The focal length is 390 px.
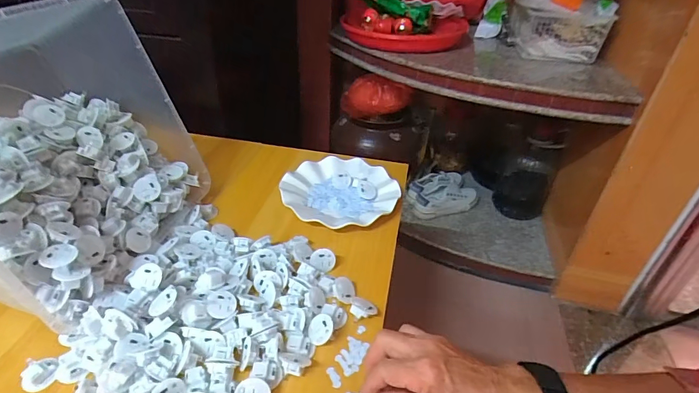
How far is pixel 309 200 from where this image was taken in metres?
0.630

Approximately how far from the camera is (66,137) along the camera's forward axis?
1.622 feet

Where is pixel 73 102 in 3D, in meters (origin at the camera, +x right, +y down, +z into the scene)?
(-0.391, -0.133, 0.542)

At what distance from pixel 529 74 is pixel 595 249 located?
1.545ft

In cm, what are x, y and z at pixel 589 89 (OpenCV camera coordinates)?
(51.0, -22.9, 85.0)

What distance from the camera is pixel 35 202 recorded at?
0.416 meters

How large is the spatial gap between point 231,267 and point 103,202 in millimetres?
181

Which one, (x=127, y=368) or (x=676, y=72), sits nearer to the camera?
(x=127, y=368)

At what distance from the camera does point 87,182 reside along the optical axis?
50.0cm

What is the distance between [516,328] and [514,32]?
2.727 feet

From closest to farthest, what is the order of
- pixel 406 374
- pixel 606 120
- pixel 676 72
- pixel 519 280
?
1. pixel 406 374
2. pixel 676 72
3. pixel 606 120
4. pixel 519 280

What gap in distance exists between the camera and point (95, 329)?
0.391 metres

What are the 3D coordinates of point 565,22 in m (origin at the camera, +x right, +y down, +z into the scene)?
(0.509, -0.412, 0.938)

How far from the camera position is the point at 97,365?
0.373m

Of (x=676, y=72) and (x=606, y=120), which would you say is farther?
(x=606, y=120)

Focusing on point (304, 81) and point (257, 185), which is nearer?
point (257, 185)

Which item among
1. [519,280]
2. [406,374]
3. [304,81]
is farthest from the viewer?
[304,81]

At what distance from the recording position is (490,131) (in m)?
1.408

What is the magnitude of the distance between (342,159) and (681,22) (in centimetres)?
83.2

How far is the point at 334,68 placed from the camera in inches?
50.28

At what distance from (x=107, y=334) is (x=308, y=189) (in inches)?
13.85

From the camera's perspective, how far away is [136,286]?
1.433 feet

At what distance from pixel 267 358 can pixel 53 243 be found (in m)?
0.253
